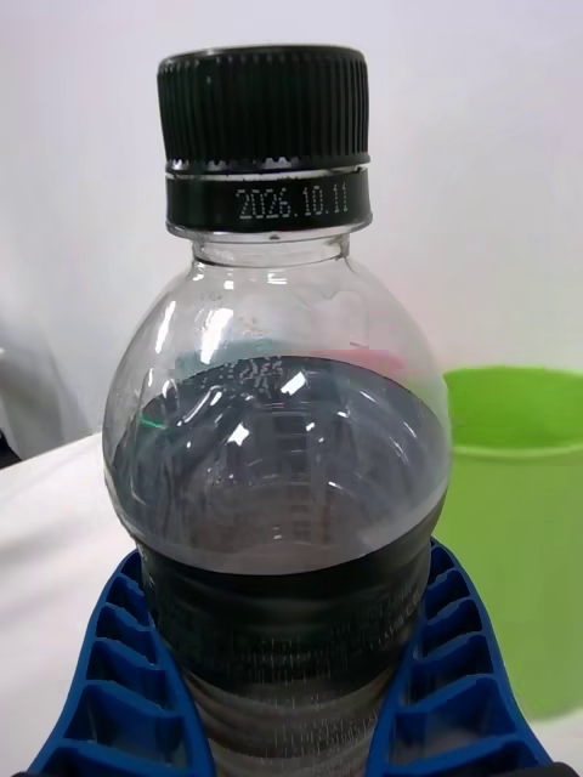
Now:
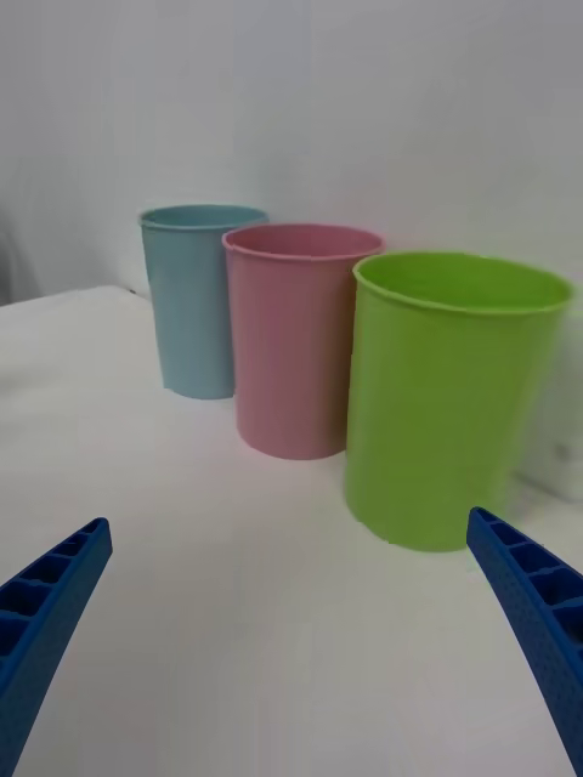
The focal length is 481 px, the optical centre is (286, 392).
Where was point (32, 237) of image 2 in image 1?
[74, 376]
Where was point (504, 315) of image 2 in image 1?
[554, 455]
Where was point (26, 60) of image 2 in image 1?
[61, 229]
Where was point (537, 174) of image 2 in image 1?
[556, 282]
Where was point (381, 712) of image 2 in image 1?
out of view
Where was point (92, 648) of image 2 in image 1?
out of view
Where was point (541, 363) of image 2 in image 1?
out of view
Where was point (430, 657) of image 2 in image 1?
out of view
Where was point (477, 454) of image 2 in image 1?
[556, 604]
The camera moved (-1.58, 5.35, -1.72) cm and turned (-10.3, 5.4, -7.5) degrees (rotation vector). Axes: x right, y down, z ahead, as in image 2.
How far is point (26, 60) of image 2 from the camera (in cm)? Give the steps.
Match in image 1: (61, 229)
Lens distortion: too large to triangulate
Depth ≈ 100.5 cm
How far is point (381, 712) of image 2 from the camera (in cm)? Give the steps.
Match in image 1: out of view, so can't triangulate
Depth ≈ 30.0 cm
